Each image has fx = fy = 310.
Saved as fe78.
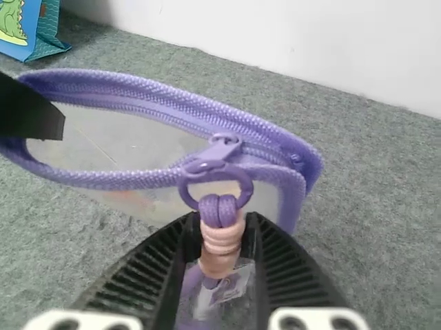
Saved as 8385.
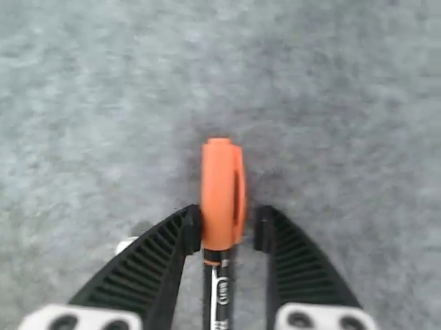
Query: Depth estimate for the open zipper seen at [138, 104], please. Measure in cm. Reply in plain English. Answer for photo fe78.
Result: Approximately 12.1cm.
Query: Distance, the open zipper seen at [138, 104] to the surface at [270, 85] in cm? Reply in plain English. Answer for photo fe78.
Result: Just about 36.8cm.
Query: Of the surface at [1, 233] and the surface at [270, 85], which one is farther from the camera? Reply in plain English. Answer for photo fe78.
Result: The surface at [270, 85] is further.
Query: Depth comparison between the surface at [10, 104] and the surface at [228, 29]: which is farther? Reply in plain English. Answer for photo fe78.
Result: The more distant is the surface at [228, 29].
